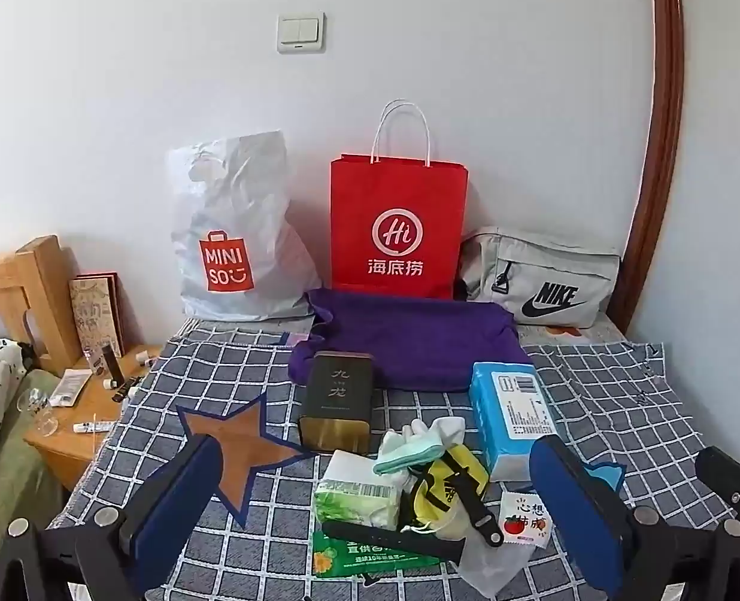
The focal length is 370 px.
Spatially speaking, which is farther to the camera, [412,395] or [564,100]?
[564,100]

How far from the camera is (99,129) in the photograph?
23.39 inches

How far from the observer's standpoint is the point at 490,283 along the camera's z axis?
669 mm

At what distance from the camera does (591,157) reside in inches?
26.11

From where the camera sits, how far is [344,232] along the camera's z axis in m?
0.624

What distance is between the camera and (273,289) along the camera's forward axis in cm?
58.9

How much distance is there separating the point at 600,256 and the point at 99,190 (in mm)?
1110

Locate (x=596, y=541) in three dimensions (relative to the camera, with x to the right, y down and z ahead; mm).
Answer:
(53, 55, 60)

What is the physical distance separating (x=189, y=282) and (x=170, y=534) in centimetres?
59.3

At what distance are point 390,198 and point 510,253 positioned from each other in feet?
0.801

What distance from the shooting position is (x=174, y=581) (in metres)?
0.233

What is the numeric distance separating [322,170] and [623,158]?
0.679 meters

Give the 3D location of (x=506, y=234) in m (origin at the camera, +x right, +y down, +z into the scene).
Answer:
(0.248, -0.123, 0.636)

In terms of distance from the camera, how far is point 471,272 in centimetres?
68.6

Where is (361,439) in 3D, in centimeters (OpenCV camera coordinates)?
(-1.0, 15.4, 38.8)

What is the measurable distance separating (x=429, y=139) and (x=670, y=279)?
62.6 centimetres

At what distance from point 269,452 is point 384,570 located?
19.1cm

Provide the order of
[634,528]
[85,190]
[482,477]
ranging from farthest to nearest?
[85,190], [482,477], [634,528]

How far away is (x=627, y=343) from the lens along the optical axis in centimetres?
61.5

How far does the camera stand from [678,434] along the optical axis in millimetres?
403

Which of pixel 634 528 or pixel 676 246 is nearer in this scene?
pixel 634 528

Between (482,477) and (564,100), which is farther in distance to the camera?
(564,100)

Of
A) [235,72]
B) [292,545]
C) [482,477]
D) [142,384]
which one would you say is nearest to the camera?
[292,545]
